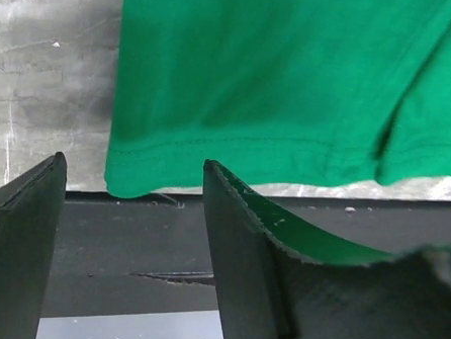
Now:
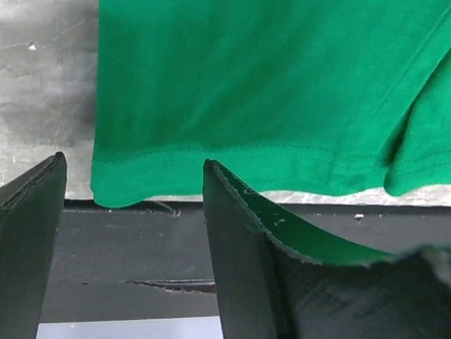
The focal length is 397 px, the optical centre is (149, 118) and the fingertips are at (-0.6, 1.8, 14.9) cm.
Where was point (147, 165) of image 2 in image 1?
[159, 157]
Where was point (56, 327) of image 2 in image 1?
[59, 322]
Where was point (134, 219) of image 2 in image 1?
[140, 211]
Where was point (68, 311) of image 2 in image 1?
[72, 304]
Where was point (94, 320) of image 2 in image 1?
[97, 314]
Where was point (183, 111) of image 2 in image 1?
[193, 106]
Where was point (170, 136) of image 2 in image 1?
[180, 129]
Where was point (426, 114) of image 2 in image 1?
[412, 109]
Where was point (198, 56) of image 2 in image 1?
[209, 54]
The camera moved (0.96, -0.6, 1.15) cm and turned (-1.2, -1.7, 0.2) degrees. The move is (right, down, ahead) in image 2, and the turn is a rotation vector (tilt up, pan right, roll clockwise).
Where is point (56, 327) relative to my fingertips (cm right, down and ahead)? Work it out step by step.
Match in image 1: (59, 322)
Lens distortion: small
Without the rotation = (59, 322) rotated by (1.2, 1.7, -0.2) degrees = (73, 311)
Shift in x = 73 - 56 = 17 px
Pixels from centre = 73 - 149 = -76 px
Depth = (focal length * move right - pixels from centre * move ahead) / shift = (397 * 0.96 - (-76) * 1.15) / 17 = (381.12 - (-87.4)) / 17 = 468.52 / 17 = 27.6 cm
Right of the camera = (x - centre x) * depth / focal length = (56 - 149) * 27.6 / 397 = -6.5 cm
Down from the camera = (y - centre y) * depth / focal length = (327 - 118) * 27.6 / 397 = 14.5 cm
From the fingertips = (right, down, depth) - fingertips = (-6.5, 14.5, 27.6) - (-0.6, 1.8, 14.9) = (-5.9, 12.7, 12.7) cm
Would the fingertips close on that exact spot? no
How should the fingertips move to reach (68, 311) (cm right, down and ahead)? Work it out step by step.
Match in image 1: (72, 304)
Lens distortion: small
Without the rotation = (72, 304) rotated by (1.2, 1.7, -0.2) degrees = (85, 293)
Shift in y = 293 - 311 = -18 px
Pixels from centre = 293 - 118 = 175 px
Depth = (focal length * move down - pixels from centre * move ahead) / shift = (397 * (-0.6) - 175 * 1.15) / (-18) = (-238.2 - 201.25) / (-18) = -439.45 / (-18) = 24.4 cm
Right of the camera = (x - centre x) * depth / focal length = (68 - 149) * 24.4 / 397 = -5.0 cm
Down from the camera = (y - centre y) * depth / focal length = (311 - 118) * 24.4 / 397 = 11.9 cm
From the fingertips = (right, down, depth) - fingertips = (-5.0, 11.9, 24.4) - (-0.6, 1.8, 14.9) = (-4.4, 10.1, 9.5) cm
Would the fingertips close on that exact spot? no
